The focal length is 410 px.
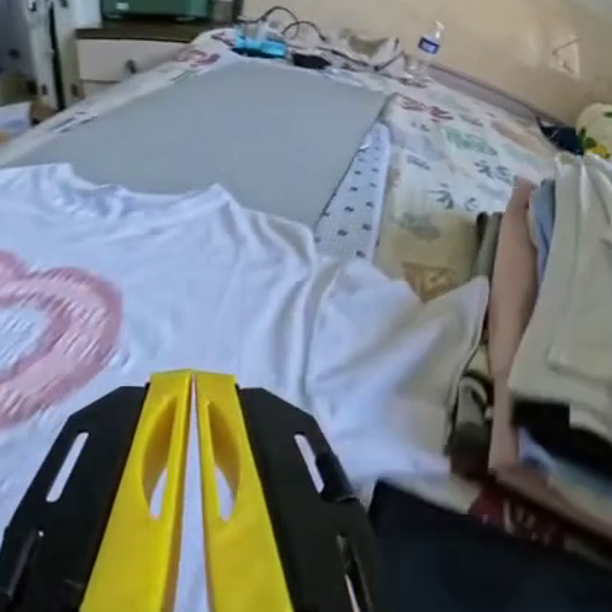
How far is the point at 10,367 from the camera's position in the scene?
1.181 ft

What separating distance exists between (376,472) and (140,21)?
2.797m

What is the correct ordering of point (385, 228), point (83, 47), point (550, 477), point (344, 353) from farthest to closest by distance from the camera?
point (83, 47)
point (385, 228)
point (344, 353)
point (550, 477)

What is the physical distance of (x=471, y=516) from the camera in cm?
34.1

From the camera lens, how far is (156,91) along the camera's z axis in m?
1.170

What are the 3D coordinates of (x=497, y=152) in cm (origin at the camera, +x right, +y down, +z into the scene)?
(70.8, -56.5, 143.4)

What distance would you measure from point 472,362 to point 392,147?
2.708 ft

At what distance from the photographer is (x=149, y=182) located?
0.706 metres

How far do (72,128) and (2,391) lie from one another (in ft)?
2.616

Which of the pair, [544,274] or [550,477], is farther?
[544,274]

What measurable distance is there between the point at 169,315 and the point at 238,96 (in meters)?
0.991

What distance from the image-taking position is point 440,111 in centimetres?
166.6

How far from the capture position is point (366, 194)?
845 millimetres

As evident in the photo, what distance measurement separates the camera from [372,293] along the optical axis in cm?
59.0

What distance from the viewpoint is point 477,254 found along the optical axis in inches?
29.90

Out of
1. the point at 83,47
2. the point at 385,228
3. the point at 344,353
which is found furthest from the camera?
the point at 83,47

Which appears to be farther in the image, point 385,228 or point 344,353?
point 385,228

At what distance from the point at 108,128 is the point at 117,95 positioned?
1.106ft

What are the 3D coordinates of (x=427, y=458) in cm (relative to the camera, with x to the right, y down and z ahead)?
(13.4, 15.2, 41.6)

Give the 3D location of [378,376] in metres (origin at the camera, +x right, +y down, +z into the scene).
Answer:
(0.086, 0.079, 0.484)

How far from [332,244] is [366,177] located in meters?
0.309

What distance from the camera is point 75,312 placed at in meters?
0.437

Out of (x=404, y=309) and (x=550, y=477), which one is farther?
(x=404, y=309)
